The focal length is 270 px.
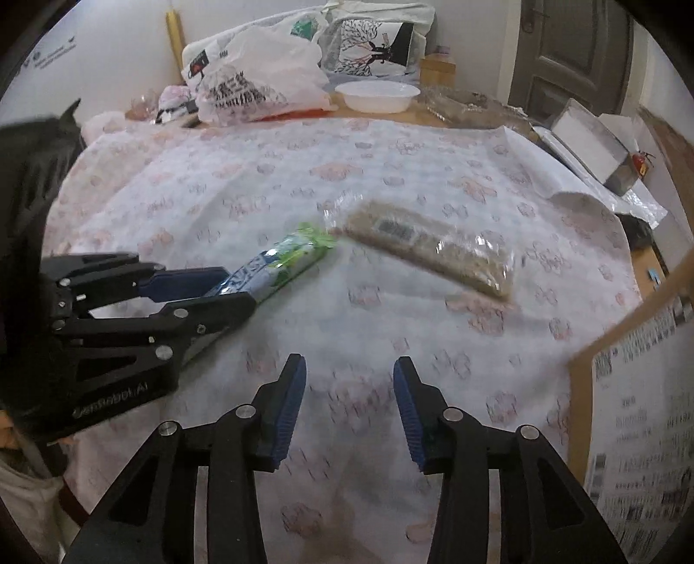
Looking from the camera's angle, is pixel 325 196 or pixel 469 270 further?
pixel 325 196

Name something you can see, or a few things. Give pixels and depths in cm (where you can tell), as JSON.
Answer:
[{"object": "cardboard box", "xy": [642, 391]}, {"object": "clear tray", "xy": [469, 104]}, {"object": "white bowl", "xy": [378, 96], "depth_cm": 31.8}, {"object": "snack bar", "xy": [282, 260], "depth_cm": 16.5}, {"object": "clear-wrapped brown cracker pack", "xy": [430, 247]}, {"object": "white box", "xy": [594, 139]}]

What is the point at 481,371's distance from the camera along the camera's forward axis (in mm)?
129

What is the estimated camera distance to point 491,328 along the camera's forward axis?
0.470 feet

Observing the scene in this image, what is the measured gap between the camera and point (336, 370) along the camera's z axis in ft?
0.447

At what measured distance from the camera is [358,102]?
0.340m

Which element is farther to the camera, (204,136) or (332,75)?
(332,75)

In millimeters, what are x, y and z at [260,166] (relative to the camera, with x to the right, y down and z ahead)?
(-95, -143, 261)

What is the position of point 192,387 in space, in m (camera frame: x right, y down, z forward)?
(-0.090, 0.054, 0.132)

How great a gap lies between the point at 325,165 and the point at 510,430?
27.3 centimetres

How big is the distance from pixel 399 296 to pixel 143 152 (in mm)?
522

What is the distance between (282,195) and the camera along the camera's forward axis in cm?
22.5

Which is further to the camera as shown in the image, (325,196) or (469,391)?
(325,196)

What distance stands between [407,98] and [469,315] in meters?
0.367

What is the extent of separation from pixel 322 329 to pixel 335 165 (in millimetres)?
183

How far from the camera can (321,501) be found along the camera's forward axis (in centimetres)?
9.8

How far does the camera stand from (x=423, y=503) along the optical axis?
0.094 metres

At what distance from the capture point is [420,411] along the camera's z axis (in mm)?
80
